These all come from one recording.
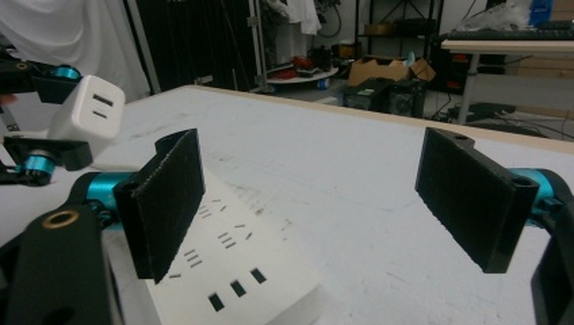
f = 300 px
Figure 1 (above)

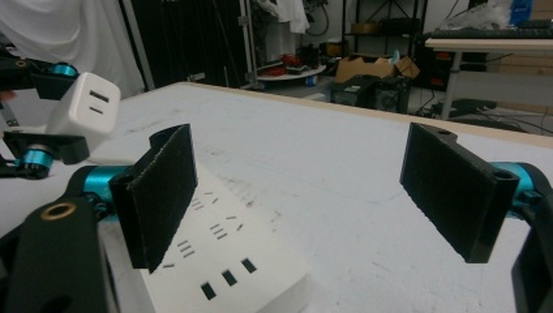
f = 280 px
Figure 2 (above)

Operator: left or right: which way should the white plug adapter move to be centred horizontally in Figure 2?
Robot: right
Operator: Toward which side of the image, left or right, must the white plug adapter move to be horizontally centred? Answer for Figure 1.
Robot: right
